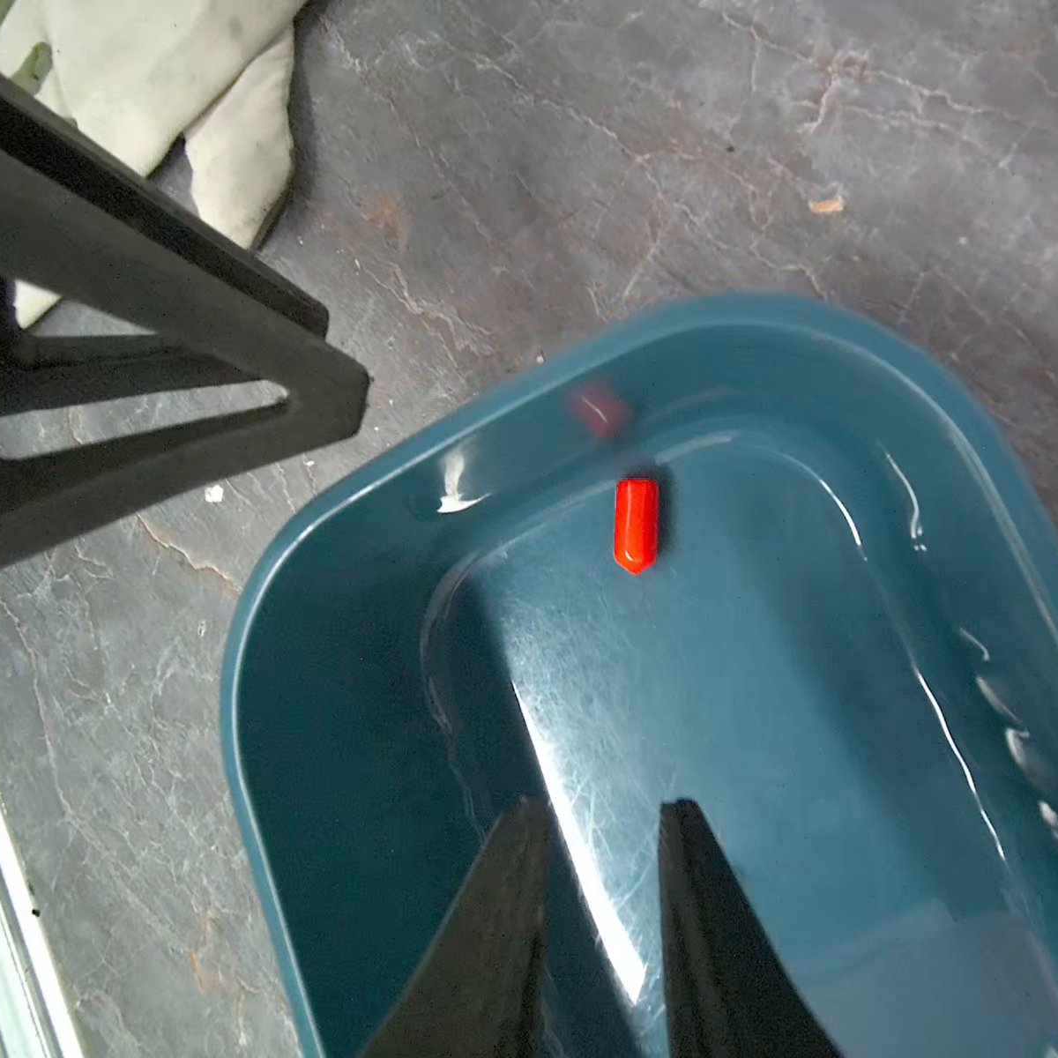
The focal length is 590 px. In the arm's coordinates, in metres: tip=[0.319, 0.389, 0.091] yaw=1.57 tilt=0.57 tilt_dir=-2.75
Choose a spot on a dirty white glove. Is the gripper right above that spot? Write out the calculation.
Dirty white glove: pixel (146, 71)
Spot straight below the gripper: (667, 720)
Error right in the picture ≈ -0.185 m
Error up in the picture ≈ 0.202 m
Picture right, in the arm's axes = (cos(yaw), sin(yaw)) = (cos(1.57), sin(1.57)) = (0.001, 1.000)
Picture up, in the arm's axes = (-sin(yaw), cos(yaw)) = (-1.000, 0.001)
Move = error right × picture right + error up × picture up = -0.185 × (0.001, 1.000) + 0.202 × (-1.000, 0.001) = (-0.202, -0.185) m
Goal = tip + move = (0.319, 0.389) + (-0.202, -0.185) = (0.117, 0.204) m
Length of the move = √((-0.202)² + (-0.185)²) = 0.274 m
Lined up (within 0.02 m)? 0.274 ≥ 0.02, so no
